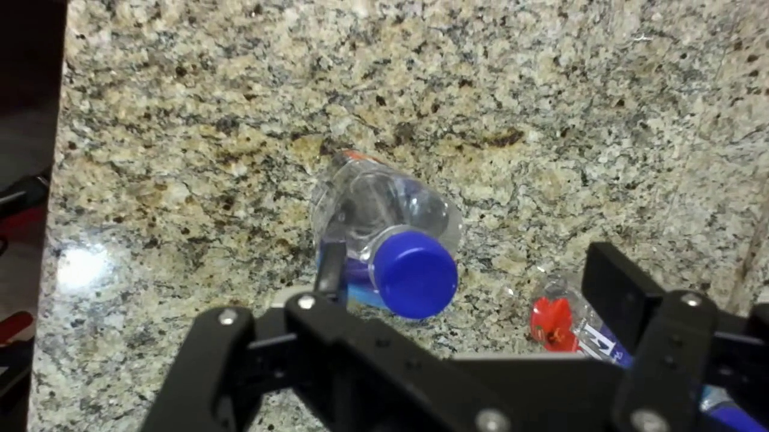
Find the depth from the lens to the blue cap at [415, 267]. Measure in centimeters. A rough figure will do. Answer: 16
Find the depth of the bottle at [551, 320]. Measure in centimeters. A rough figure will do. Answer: 34
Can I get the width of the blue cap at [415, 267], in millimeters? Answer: 29
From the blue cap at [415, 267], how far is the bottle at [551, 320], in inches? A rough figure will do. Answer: 9
